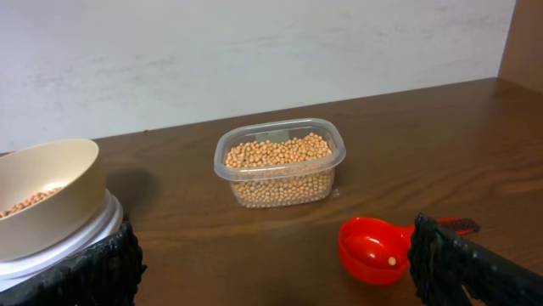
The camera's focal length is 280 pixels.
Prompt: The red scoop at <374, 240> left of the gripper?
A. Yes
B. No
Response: B.

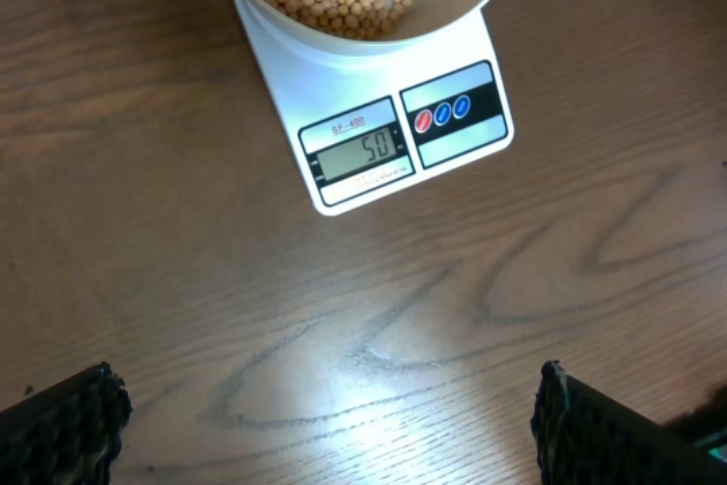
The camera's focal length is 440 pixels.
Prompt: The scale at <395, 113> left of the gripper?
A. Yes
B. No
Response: B.

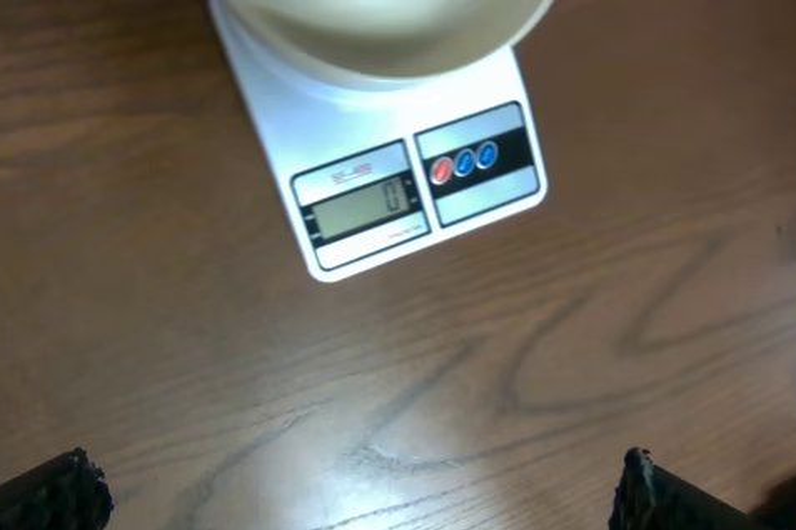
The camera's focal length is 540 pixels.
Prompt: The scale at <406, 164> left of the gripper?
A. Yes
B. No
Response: B.

